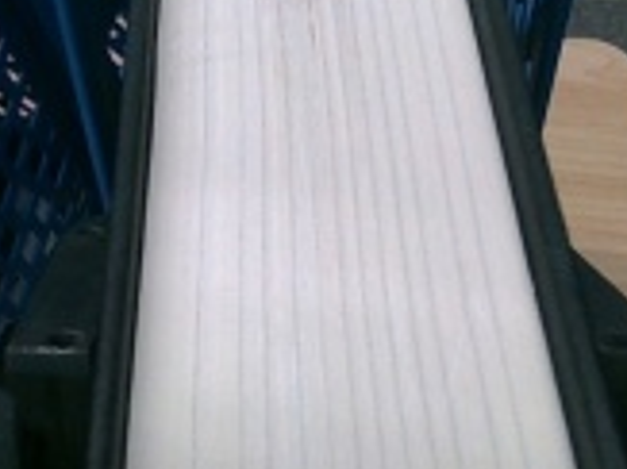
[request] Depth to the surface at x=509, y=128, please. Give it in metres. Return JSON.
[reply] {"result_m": 0.084}
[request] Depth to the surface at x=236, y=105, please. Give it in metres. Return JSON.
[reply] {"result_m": 0.084}
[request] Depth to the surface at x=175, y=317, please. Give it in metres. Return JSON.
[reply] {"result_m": 0.072}
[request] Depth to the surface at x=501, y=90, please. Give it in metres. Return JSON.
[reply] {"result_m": 0.086}
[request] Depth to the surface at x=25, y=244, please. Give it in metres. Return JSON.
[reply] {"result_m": 0.315}
